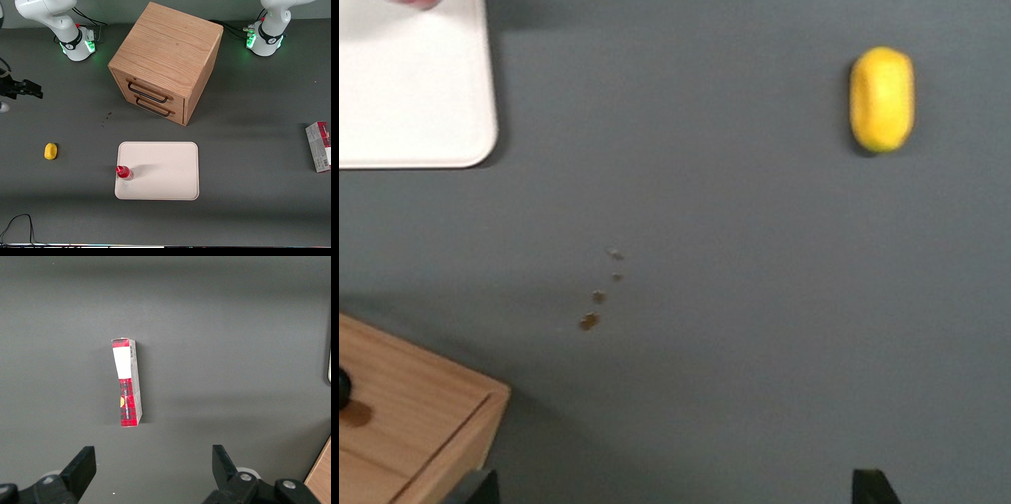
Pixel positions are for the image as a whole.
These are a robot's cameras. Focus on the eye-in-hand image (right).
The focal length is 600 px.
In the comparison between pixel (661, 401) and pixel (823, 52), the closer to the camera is pixel (823, 52).
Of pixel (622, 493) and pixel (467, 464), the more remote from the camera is pixel (622, 493).
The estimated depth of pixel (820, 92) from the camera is 515 mm.
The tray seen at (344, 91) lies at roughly 554 mm from the camera.
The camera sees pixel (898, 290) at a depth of 552 mm.
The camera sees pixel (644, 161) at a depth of 545 mm.
